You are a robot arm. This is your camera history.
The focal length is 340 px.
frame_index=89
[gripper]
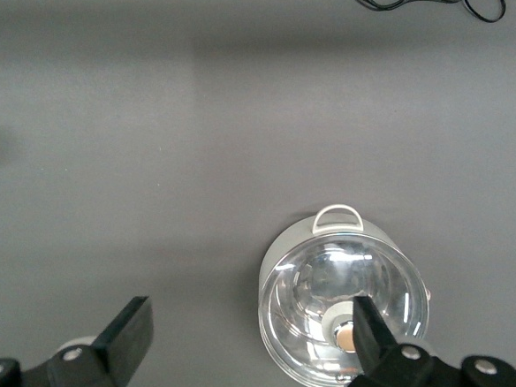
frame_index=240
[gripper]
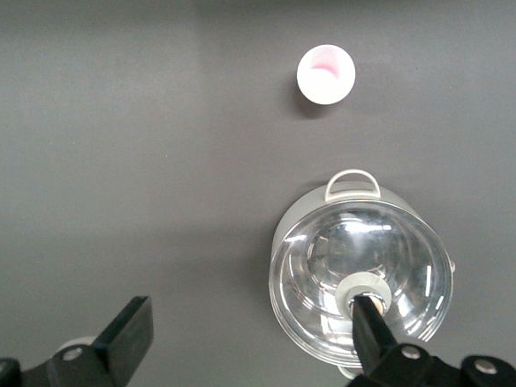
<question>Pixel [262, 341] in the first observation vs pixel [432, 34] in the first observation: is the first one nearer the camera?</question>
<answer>Nope</answer>
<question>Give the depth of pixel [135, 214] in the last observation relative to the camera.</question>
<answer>605 mm</answer>
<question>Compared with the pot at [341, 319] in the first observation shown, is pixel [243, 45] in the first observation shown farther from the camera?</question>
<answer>Yep</answer>
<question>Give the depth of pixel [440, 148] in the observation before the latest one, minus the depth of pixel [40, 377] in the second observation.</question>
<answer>463 mm</answer>
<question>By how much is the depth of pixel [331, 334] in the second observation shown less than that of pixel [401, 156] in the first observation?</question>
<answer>84 mm</answer>
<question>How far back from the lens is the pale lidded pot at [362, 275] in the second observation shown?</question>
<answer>419 mm</answer>
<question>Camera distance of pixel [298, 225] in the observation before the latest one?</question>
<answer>560 mm</answer>
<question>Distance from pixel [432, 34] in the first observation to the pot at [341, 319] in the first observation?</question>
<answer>473 mm</answer>
